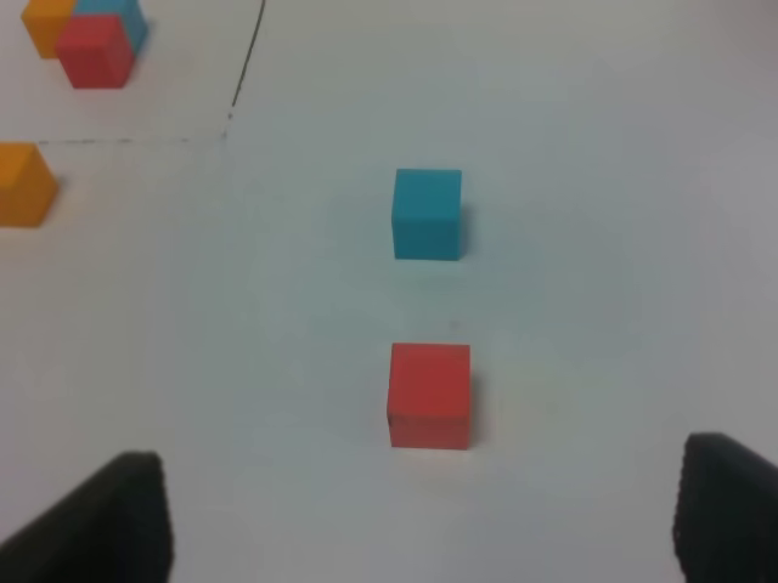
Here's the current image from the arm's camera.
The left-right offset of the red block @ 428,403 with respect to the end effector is 0.7 inches right.
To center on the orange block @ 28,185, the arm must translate left.
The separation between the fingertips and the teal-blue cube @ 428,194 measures 13.1 inches.
